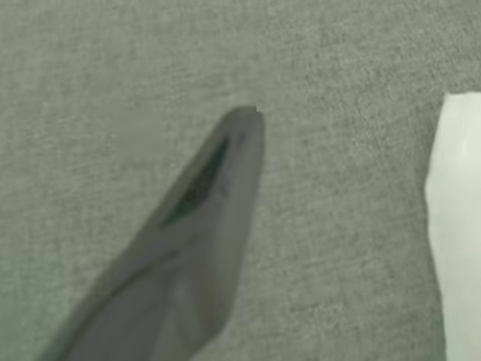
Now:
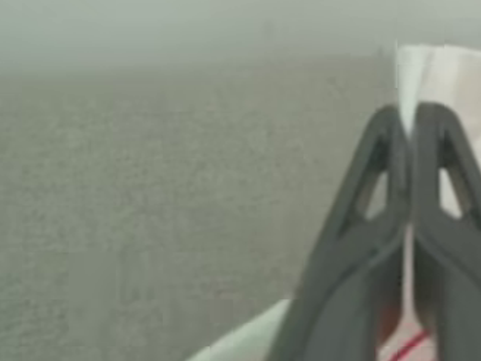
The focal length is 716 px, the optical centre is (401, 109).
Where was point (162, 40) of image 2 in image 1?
out of view
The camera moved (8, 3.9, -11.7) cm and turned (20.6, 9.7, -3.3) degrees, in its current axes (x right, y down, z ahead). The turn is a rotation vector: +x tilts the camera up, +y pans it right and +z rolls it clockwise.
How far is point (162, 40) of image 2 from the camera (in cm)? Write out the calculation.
Same point in image 1: out of view, so can't triangulate
Depth by eye ~ 49.4 cm
